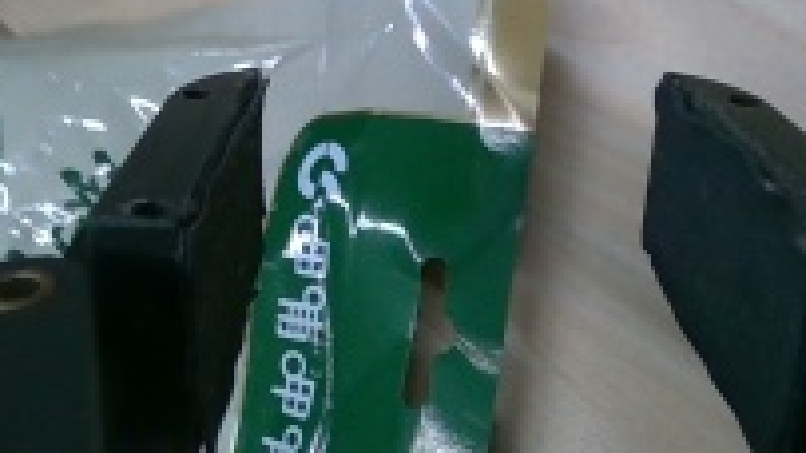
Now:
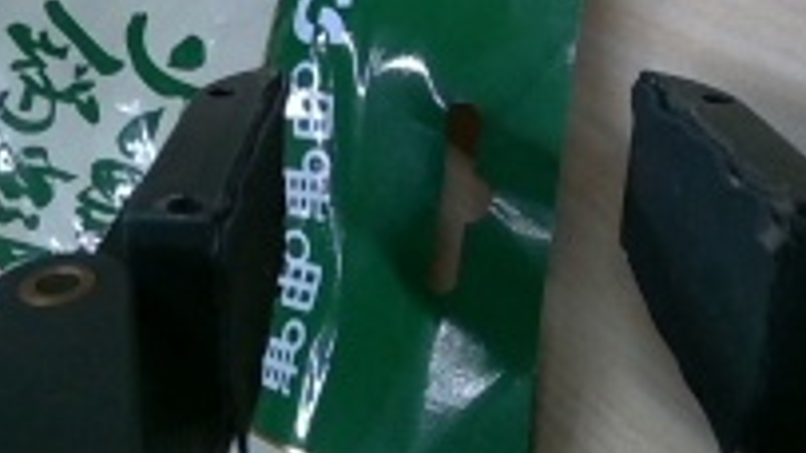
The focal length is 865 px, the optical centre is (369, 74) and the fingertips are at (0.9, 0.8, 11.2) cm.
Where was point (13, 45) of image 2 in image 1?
[65, 186]
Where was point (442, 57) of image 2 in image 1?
[418, 221]
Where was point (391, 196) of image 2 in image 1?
[374, 328]
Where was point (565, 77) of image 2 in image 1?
[514, 241]
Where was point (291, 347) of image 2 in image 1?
[290, 449]
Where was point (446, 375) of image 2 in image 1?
out of view
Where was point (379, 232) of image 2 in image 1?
[364, 355]
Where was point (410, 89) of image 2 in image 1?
[393, 247]
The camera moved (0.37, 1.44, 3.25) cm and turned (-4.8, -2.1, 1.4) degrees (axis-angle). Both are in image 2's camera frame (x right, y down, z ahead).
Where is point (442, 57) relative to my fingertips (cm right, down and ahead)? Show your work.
Same point in image 1: (418, 221)
Lens distortion: small
Without the rotation = (418, 221) rotated by (4.8, 2.1, -1.4) degrees = (452, 146)
Shift in y = 146 - 57 = 89 px
Pixels from centre = 146 - 74 = 72 px
Depth = (focal length × move down - pixels from centre × move ahead) / shift = (865 × 1.44 - 72 × 3.25) / 89 = (1245.6 - 234) / 89 = 1011.6 / 89 = 11.4 cm
Right of the camera = (x - centre x) × depth / focal length = (442 - 369) × 11.4 / 865 = 1.0 cm
Down from the camera = (y - centre y) × depth / focal length = (57 - 74) × 11.4 / 865 = -0.2 cm
From the fingertips = (right, down, depth) - fingertips = (1.0, -0.2, 11.4) - (0.9, 0.8, 11.2) = (0.1, -1.0, 0.2) cm
If I closed now, would that point be between the fingertips? maybe
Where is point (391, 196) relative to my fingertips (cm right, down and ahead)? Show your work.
Same point in image 1: (374, 328)
Lens distortion: small
Without the rotation = (374, 328) rotated by (4.8, 2.1, -1.4) degrees = (411, 251)
Shift in y = 251 - 196 = 55 px
Pixels from centre = 251 - 74 = 177 px
Depth = (focal length × move down - pixels from centre × move ahead) / shift = (865 × 1.44 - 177 × 3.25) / 55 = (1245.6 - 575.25) / 55 = 670.35 / 55 = 12.2 cm
Right of the camera = (x - centre x) × depth / focal length = (391 - 369) × 12.2 / 865 = 0.3 cm
Down from the camera = (y - centre y) × depth / focal length = (196 - 74) × 12.2 / 865 = 1.7 cm
From the fingertips = (right, down, depth) - fingertips = (0.3, 1.7, 12.2) - (0.9, 0.8, 11.2) = (-0.6, 0.9, 1.0) cm
If I closed now, would that point be between the fingertips? maybe
